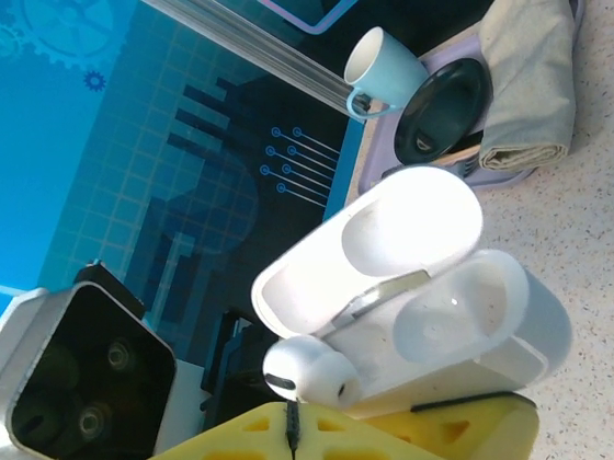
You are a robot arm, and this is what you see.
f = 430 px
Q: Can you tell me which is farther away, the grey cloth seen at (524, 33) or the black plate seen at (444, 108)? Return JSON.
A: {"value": "black plate"}
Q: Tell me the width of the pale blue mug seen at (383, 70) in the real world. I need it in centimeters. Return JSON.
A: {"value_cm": 11.1}
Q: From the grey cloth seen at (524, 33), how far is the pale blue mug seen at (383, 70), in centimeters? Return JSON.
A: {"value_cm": 18.2}
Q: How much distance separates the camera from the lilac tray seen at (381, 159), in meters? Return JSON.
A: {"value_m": 0.670}
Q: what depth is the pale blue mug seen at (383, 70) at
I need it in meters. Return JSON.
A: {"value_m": 0.589}
